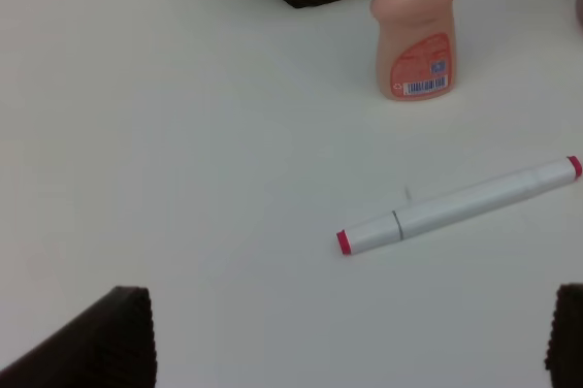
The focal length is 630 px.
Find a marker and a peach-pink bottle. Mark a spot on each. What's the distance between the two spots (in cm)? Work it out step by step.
Marker: pixel (418, 219), depth ≈ 38.0 cm
Peach-pink bottle: pixel (411, 5), depth ≈ 37.6 cm
Offset in the image plane ≈ 12.8 cm
Depth offset = 38.0 - 37.6 = 0.4 cm
Straight-line distance = √(offset in the image plane² + depth offset²) = √(12.8² + 0.4²) = 12.8 cm
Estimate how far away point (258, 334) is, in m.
0.360
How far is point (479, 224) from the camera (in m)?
0.385
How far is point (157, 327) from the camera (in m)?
0.368
